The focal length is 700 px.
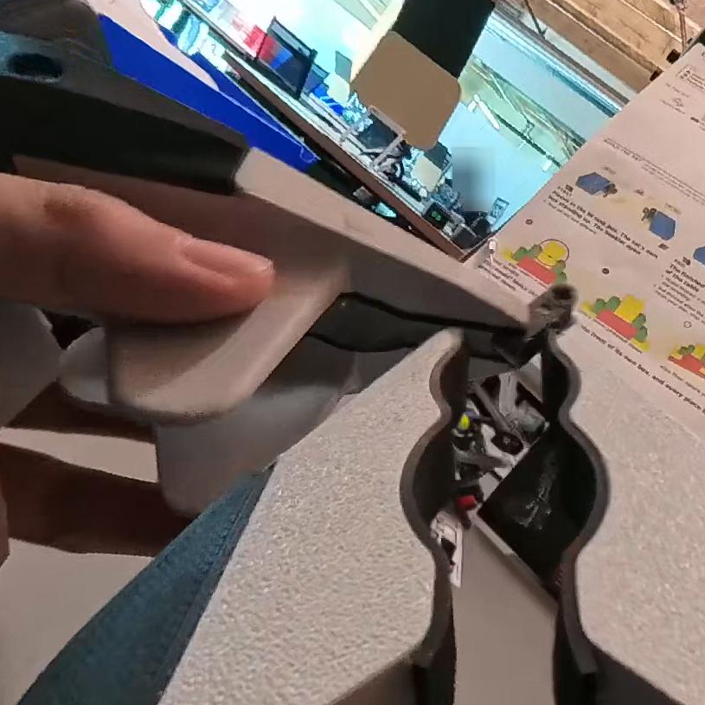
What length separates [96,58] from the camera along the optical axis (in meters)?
0.233

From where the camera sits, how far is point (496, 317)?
0.477ft

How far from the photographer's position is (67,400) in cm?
17.4

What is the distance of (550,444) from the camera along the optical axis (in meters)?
0.456

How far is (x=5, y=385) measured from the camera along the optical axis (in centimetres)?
14.6

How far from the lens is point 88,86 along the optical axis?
5.57 inches

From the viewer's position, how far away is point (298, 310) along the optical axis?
13.8 cm

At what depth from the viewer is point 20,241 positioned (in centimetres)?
12.9

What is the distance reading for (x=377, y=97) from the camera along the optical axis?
2267 mm
